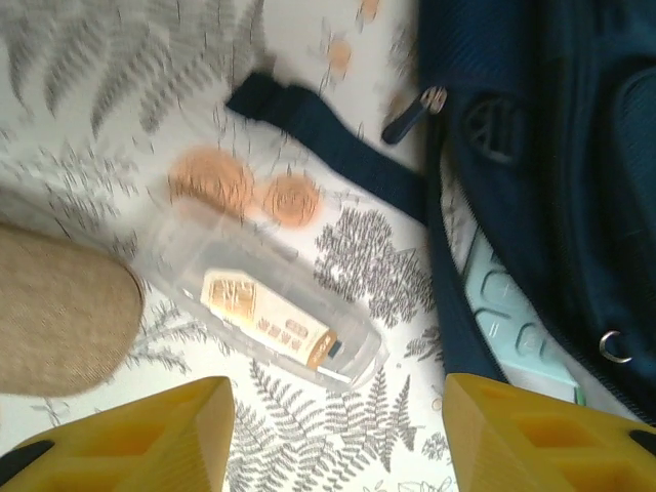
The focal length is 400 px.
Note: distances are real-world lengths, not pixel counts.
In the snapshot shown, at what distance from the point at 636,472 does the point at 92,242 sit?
20.1cm

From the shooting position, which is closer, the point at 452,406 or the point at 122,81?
the point at 452,406

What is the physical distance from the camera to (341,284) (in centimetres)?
22.4

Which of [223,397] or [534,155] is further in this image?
[534,155]

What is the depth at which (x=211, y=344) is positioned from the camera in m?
0.203

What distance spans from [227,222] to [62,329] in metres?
0.083

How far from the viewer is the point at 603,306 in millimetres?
169

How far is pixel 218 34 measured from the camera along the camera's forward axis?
0.192 metres

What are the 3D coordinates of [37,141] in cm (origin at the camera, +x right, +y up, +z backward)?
(-12.8, 4.6, -17.2)

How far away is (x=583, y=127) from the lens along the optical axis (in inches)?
7.03

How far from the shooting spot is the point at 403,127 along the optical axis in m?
0.220

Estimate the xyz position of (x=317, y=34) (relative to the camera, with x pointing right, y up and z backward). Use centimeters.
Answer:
(-0.7, 11.1, -20.8)

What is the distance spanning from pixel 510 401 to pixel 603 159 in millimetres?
148

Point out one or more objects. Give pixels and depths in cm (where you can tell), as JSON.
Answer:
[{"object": "clear plastic case", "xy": [272, 318]}, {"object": "loose bag strap", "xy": [328, 133], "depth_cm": 20.9}]

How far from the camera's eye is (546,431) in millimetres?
72

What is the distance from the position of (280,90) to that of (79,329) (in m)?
0.141

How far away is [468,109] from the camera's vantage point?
0.198 meters

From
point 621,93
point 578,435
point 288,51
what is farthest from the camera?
point 288,51
